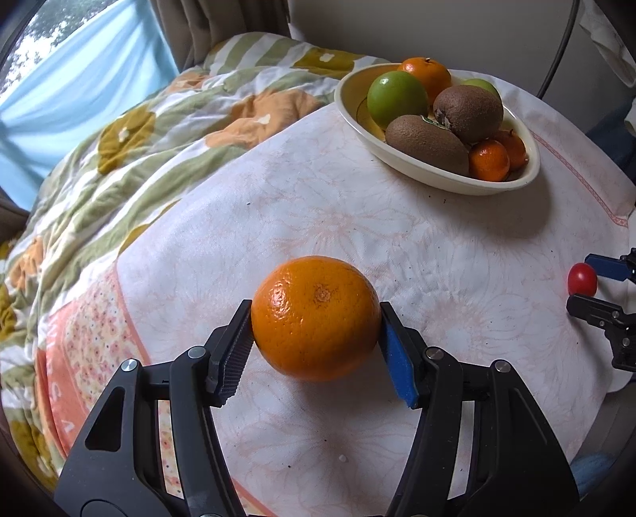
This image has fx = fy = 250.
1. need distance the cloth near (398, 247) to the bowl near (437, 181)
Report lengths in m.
About 0.050m.
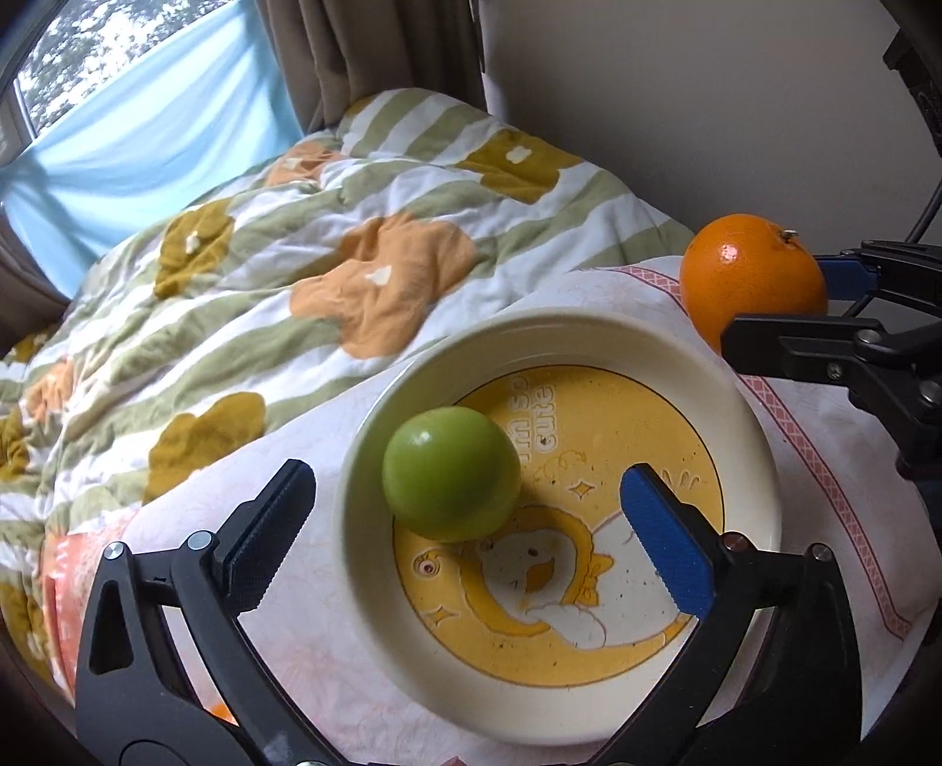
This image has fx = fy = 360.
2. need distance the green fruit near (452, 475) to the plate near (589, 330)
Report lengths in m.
About 0.102m.
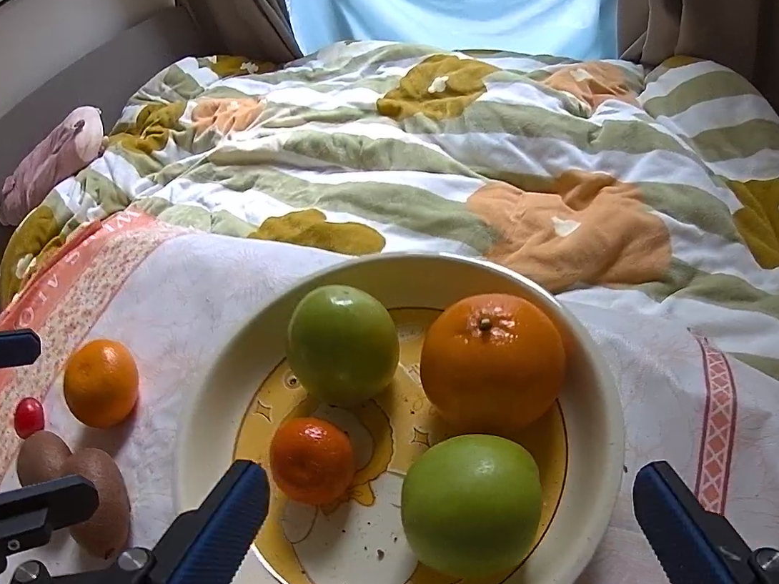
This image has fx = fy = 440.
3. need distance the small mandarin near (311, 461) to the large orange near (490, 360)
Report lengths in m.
About 0.079m.
